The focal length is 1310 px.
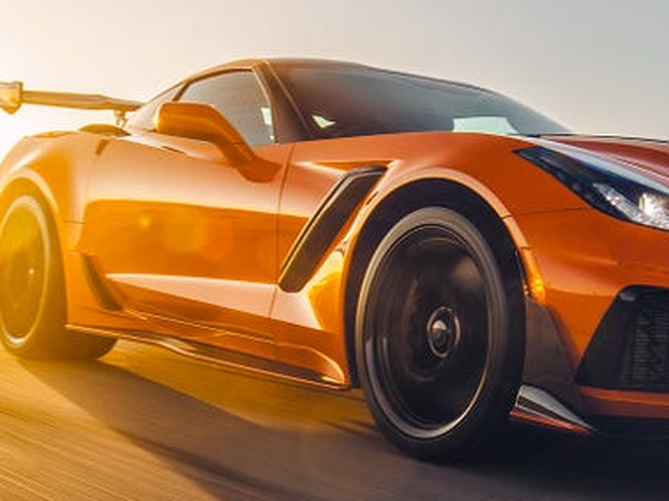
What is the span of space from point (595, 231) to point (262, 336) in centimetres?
138

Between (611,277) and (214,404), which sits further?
(214,404)

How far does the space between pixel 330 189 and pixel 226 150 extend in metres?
0.62

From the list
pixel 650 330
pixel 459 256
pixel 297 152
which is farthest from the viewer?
pixel 297 152

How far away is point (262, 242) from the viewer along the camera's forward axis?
4.17m

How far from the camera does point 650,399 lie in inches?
117

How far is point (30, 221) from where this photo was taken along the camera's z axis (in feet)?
19.5

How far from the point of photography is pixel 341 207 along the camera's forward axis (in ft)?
12.7

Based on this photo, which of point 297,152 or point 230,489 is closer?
point 230,489

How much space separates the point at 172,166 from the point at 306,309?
1094mm

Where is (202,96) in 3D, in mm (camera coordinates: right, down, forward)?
(-523, -620, 5351)

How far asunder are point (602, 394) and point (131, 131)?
111 inches

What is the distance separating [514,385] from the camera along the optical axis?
10.4ft

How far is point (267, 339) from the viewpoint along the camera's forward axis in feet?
13.4

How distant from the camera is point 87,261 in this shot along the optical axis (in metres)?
5.35

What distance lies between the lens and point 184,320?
4.60m

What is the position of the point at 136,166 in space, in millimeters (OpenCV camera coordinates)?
(-732, -315, 5042)

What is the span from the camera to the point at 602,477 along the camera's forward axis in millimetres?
3353

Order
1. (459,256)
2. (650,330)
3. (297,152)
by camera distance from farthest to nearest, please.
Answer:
(297,152) > (459,256) > (650,330)

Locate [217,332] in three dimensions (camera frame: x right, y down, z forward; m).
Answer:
(-0.38, 0.27, 4.38)

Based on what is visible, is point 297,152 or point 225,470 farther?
point 297,152

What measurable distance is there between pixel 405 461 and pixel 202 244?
4.31 ft

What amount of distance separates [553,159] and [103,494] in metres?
1.38
